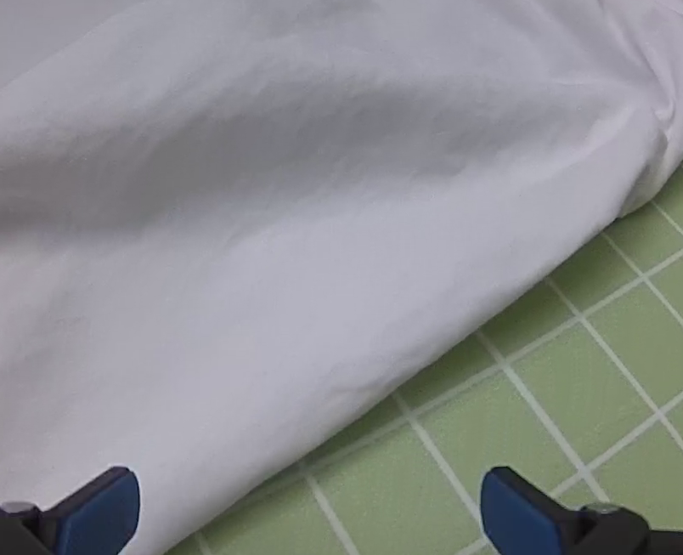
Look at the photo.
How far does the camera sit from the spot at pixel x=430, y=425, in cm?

Roughly 19.4 centimeters from the viewpoint.

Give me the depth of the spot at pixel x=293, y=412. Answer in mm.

Roughly 181 millimeters.

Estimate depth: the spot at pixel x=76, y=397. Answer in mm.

That's 188 millimeters.

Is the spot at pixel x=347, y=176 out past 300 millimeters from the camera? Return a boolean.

False

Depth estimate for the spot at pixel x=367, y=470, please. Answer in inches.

Approximately 7.3 inches.

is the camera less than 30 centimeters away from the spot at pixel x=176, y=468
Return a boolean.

True

